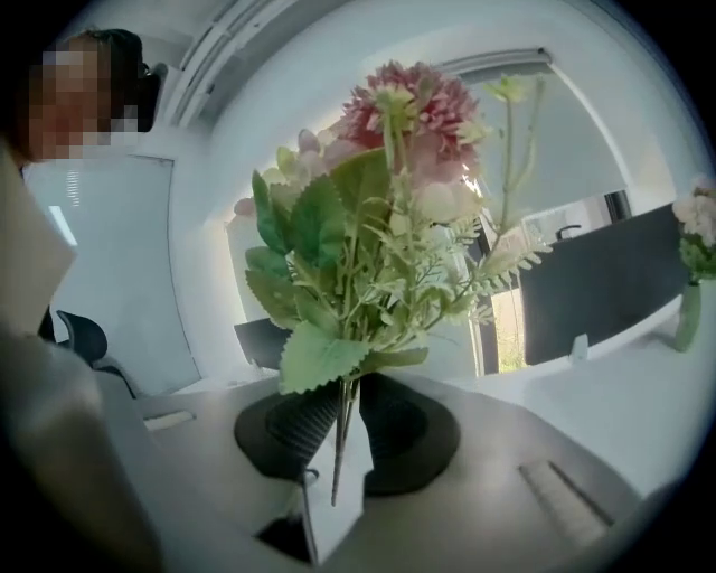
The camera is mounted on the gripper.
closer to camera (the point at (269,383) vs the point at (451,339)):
the point at (269,383)
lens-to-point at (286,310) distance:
102 millimeters
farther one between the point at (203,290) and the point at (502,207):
the point at (203,290)
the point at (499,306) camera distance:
469 millimeters
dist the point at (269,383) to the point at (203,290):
1228 millimeters
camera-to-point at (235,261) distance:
1019 millimeters
